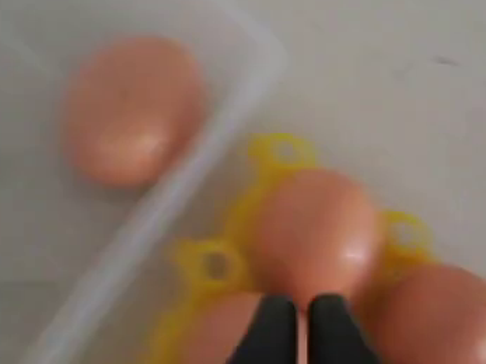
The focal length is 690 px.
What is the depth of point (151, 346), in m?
0.242
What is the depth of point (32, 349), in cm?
23.8
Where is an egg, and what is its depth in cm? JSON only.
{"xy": [136, 101], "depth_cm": 22.8}
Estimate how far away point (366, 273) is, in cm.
22.2
